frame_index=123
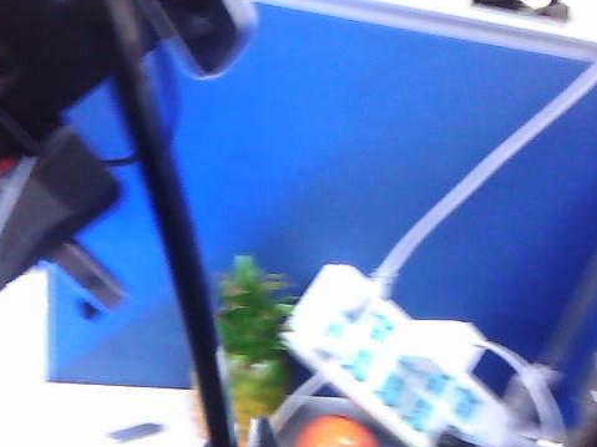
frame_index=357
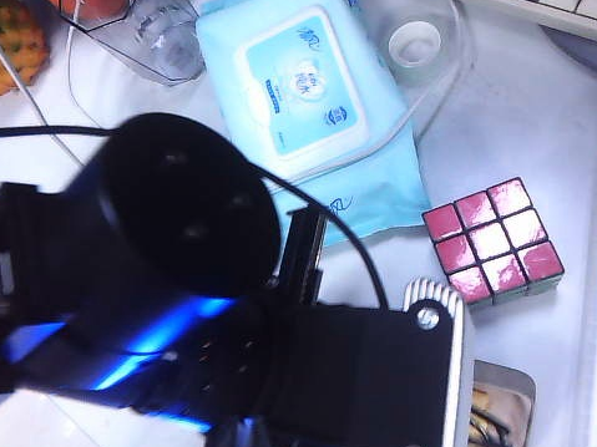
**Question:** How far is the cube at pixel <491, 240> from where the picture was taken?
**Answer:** ~0.311 m

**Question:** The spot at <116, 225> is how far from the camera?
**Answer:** ~0.140 m

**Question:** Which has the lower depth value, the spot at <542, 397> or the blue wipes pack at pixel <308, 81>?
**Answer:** the spot at <542, 397>

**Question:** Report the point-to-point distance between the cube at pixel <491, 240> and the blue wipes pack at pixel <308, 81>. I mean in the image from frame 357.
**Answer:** ~0.166 m

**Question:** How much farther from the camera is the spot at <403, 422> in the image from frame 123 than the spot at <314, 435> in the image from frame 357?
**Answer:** 0.370 m

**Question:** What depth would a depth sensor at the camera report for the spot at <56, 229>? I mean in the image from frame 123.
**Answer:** ~0.163 m

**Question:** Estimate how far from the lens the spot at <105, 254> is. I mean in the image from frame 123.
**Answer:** ~0.547 m

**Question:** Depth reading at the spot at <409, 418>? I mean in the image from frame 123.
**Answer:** ~0.583 m

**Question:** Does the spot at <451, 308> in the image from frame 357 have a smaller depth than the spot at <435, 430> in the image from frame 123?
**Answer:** yes

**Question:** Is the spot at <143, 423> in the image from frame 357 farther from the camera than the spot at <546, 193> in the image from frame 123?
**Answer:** no

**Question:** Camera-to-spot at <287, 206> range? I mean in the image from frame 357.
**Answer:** ~0.376 m

